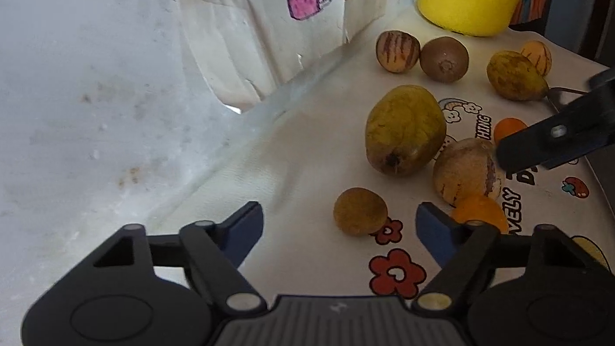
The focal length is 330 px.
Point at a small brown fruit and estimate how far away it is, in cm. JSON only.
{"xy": [360, 211], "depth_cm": 16.7}
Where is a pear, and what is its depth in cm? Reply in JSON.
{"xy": [404, 129], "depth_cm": 19.2}
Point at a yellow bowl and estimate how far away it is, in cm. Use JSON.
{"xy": [466, 6], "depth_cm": 44.8}
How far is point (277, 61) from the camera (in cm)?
21.9
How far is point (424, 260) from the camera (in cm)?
16.4
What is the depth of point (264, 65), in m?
0.20
